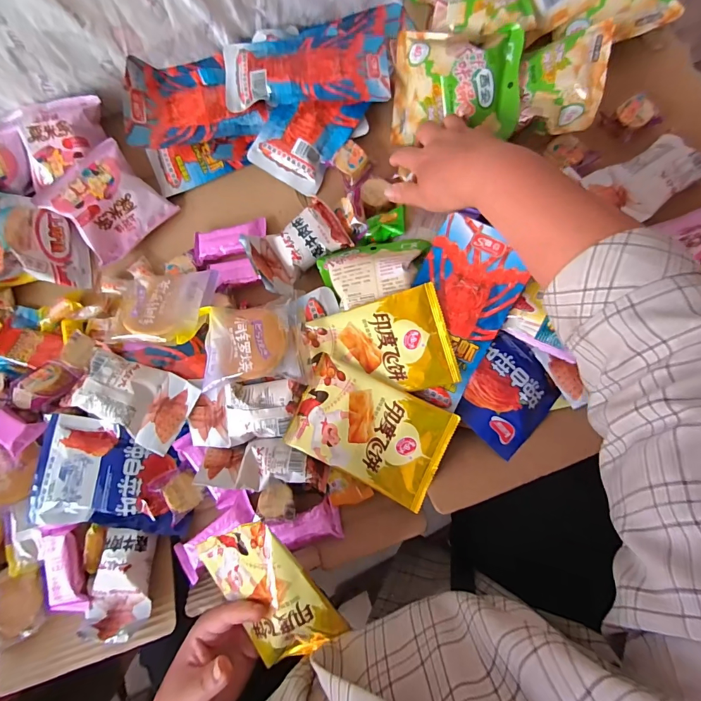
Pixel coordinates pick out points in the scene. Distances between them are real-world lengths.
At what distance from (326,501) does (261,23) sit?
23.03 inches

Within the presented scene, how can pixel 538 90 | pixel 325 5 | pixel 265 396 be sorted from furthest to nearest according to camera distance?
pixel 325 5
pixel 538 90
pixel 265 396

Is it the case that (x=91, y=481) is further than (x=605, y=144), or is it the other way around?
(x=605, y=144)

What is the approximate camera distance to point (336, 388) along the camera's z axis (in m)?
0.397

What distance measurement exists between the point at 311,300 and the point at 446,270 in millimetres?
146

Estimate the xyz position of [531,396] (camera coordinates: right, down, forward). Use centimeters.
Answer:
(18.7, 4.7, 39.2)

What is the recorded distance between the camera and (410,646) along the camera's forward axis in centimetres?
28.8

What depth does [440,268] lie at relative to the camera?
394 millimetres

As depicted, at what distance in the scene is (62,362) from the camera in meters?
0.443

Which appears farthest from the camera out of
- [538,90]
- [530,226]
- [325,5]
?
[325,5]

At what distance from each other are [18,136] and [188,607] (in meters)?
0.575

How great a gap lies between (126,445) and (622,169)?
643 millimetres

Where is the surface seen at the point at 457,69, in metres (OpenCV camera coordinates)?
(0.125, -0.328, 0.446)

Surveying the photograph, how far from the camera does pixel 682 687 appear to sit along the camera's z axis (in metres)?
0.175

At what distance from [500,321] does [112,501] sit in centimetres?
45.5

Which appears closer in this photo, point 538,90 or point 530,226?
point 530,226

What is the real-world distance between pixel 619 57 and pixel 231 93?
1.609 ft

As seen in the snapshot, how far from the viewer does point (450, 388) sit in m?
0.394

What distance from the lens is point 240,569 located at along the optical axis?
0.345 m

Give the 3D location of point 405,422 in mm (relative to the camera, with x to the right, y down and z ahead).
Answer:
(57, 74, 389)

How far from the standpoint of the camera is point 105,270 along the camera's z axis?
0.478m

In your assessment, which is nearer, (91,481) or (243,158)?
(91,481)

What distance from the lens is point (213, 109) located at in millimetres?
464
